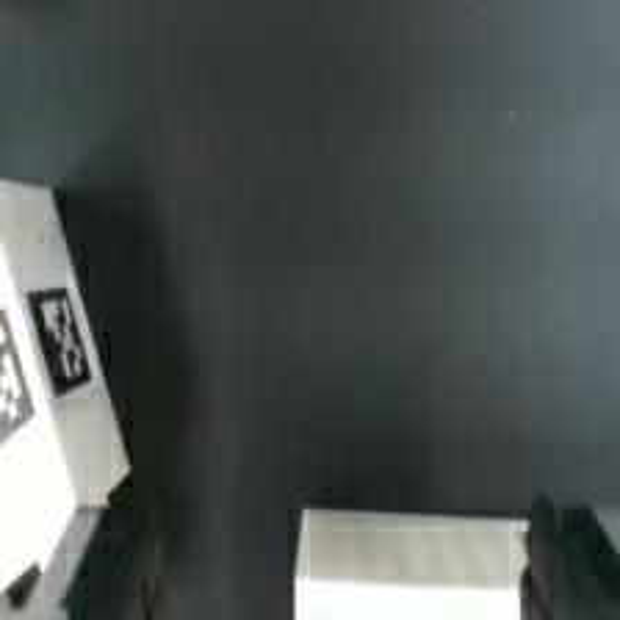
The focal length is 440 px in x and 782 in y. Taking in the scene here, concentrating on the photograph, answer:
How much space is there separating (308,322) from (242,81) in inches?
2.02

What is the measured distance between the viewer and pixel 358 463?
0.15m

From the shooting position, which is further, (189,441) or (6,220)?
(189,441)

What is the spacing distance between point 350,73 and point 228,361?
69 mm

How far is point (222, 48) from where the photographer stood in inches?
5.86

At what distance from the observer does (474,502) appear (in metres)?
0.15

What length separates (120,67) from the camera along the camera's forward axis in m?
0.15

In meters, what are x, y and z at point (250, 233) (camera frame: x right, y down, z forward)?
(-0.022, -0.014, 0.150)

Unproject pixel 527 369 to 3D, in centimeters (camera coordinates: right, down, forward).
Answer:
(7.0, 1.2, 14.5)

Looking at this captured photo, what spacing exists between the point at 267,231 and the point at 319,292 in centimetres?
2.2

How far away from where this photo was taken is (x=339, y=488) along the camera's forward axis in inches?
5.95

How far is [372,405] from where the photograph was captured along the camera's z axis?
149mm

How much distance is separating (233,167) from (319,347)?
0.150 ft

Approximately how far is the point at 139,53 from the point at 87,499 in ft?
0.28

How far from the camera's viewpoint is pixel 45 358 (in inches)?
5.16

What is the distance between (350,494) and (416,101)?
0.08m

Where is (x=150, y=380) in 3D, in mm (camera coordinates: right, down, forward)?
(-58, 15, 155)

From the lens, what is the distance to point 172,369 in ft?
0.51

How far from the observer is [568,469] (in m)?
0.14
